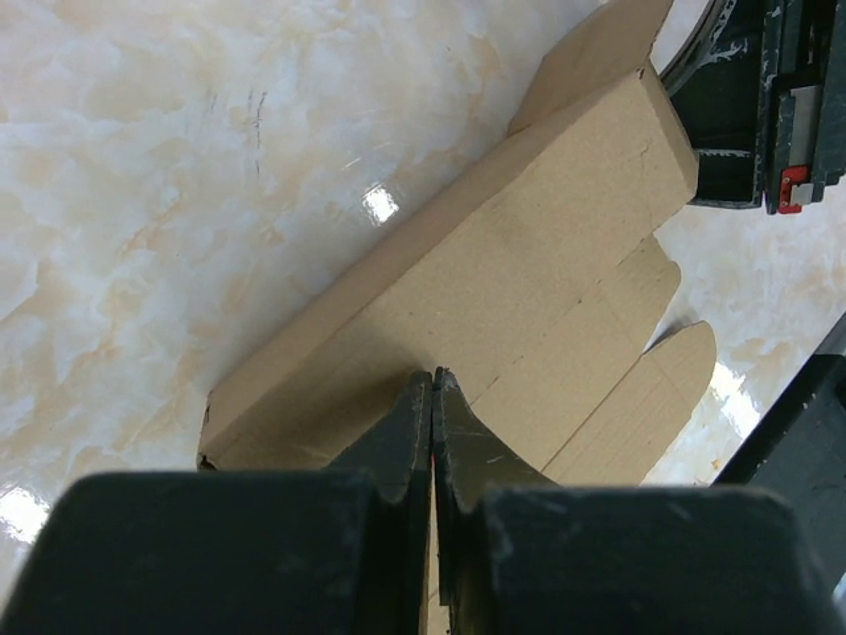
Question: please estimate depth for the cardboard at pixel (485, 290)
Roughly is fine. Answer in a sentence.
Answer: The cardboard at pixel (485, 290) is at a depth of 0.16 meters.

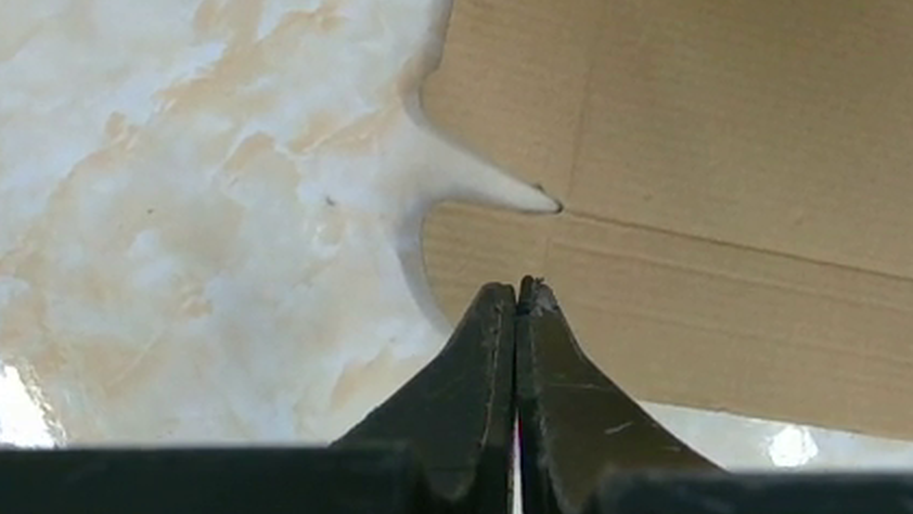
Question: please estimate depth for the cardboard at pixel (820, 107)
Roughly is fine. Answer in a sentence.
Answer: The cardboard at pixel (820, 107) is at a depth of 0.26 meters.

